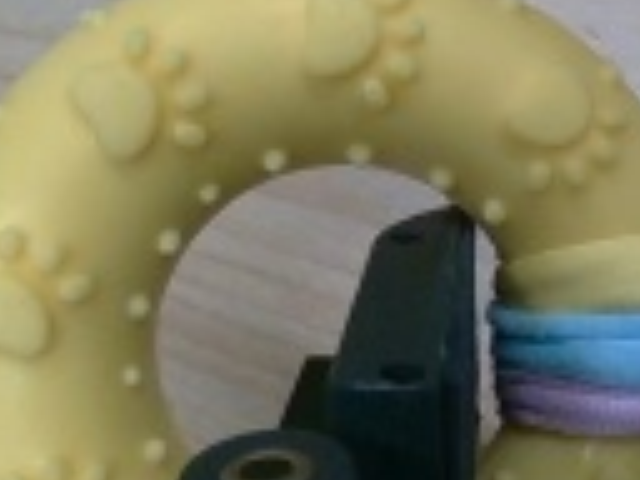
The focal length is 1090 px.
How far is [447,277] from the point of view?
9.0cm

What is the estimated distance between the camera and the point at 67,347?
0.305 ft

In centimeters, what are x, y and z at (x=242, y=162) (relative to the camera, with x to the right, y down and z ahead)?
(-0.6, -0.7, 9.5)

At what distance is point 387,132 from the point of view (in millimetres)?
94

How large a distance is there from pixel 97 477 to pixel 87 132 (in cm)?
2.8

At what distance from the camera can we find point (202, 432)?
0.16 metres

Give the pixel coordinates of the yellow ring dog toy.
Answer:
(267,287)

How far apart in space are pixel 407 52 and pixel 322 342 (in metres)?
0.08

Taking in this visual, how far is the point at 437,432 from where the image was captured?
0.07 meters

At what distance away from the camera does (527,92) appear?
91 mm

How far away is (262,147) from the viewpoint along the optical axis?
0.10m

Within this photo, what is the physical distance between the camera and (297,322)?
162 mm

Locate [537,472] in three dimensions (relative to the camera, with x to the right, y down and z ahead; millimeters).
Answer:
(19, 20, 92)
